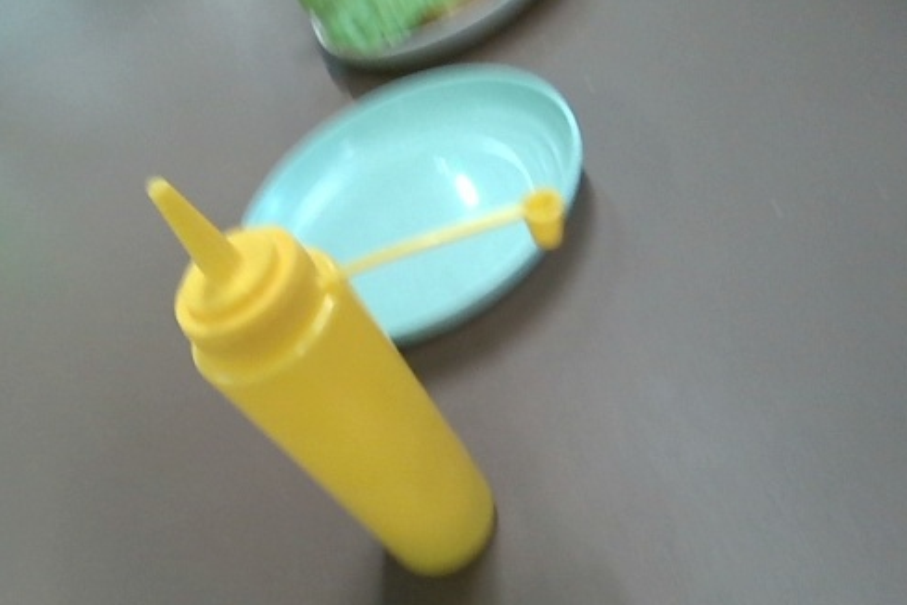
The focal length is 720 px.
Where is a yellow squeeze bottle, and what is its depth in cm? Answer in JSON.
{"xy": [281, 331], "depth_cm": 17.6}
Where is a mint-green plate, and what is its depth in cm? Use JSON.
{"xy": [449, 145], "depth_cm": 41.9}
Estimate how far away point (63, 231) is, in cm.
59.9
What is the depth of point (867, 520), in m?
0.22
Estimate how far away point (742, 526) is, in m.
0.24
